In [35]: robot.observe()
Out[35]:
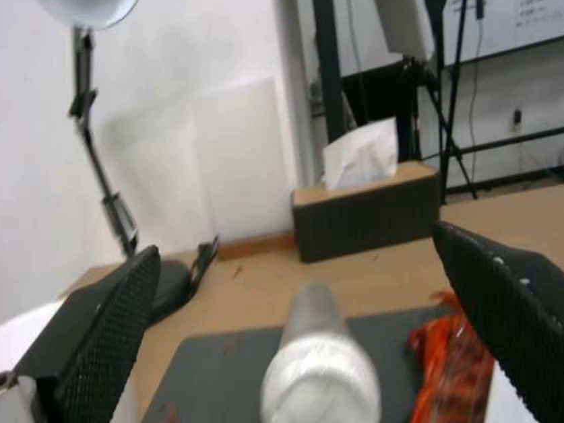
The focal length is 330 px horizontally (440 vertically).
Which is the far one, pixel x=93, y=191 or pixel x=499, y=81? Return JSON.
{"value": "pixel x=499, y=81"}
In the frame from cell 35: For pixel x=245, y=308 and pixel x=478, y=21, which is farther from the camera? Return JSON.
{"value": "pixel x=478, y=21"}
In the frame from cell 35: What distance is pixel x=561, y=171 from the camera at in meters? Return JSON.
{"value_m": 2.592}
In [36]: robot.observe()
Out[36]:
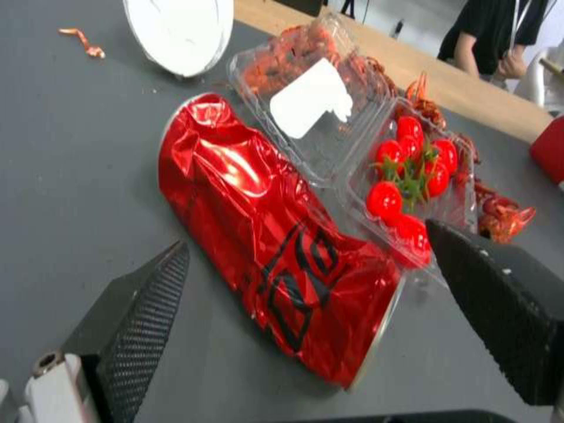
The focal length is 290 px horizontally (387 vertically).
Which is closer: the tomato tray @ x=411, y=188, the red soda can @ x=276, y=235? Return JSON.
{"value": "red soda can"}
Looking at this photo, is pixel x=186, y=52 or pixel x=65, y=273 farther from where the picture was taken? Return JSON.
{"value": "pixel x=186, y=52"}
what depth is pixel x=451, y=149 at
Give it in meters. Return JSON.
{"value_m": 0.319}
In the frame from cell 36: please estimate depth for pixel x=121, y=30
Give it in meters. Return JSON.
{"value_m": 0.291}
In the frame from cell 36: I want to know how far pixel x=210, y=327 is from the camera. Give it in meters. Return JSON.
{"value_m": 0.146}
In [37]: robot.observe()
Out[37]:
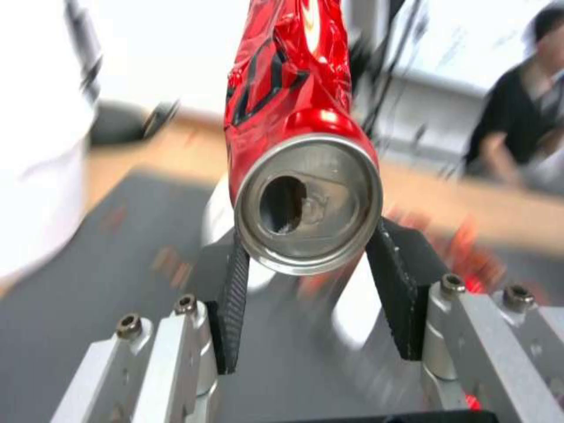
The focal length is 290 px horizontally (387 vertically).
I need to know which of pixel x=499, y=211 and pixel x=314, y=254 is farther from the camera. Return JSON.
{"value": "pixel x=499, y=211"}
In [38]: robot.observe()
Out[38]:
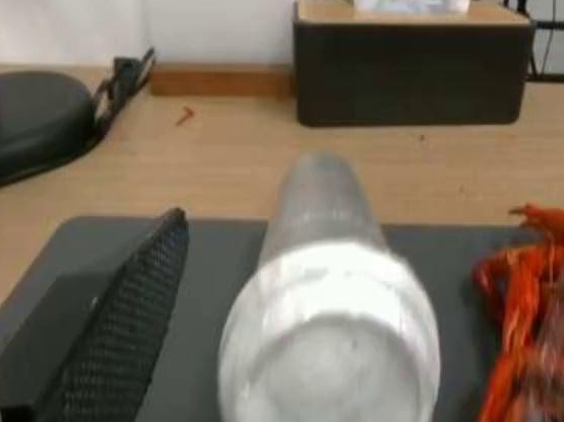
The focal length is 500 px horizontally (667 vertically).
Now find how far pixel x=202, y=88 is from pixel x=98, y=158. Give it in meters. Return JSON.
{"value_m": 0.135}
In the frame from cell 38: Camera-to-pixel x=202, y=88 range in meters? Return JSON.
{"value_m": 0.551}
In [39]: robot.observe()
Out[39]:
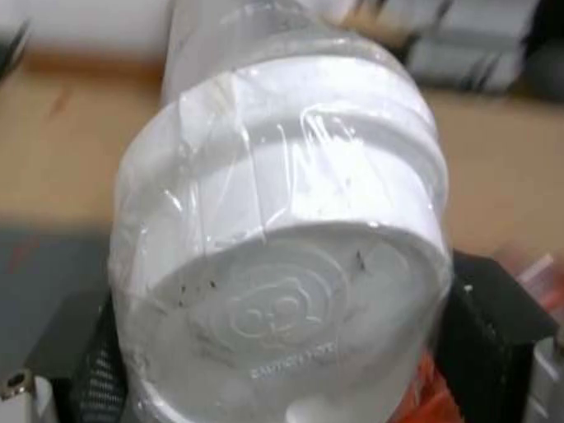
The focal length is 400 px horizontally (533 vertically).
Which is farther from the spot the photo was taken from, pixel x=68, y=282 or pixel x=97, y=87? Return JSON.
{"value": "pixel x=97, y=87"}
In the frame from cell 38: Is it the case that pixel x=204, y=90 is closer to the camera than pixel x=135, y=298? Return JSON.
{"value": false}
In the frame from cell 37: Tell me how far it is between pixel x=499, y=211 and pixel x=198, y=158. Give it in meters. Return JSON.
{"value_m": 0.348}
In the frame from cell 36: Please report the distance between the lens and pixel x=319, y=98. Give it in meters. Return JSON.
{"value_m": 0.276}
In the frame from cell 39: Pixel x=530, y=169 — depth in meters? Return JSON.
{"value_m": 0.461}
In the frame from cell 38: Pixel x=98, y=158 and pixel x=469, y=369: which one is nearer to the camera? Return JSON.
{"value": "pixel x=469, y=369"}
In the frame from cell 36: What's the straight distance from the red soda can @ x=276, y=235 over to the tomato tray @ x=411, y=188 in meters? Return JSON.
{"value_m": 0.169}
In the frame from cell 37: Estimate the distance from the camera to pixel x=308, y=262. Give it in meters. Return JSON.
{"value_m": 0.122}
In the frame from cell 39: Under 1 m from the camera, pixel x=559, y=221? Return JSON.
{"value": true}
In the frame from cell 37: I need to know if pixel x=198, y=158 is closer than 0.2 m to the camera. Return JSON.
{"value": false}
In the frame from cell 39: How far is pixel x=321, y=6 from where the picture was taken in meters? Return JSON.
{"value_m": 0.421}
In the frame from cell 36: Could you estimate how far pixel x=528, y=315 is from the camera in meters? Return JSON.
{"value_m": 0.071}
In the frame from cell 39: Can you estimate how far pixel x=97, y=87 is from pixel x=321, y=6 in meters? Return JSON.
{"value_m": 0.245}
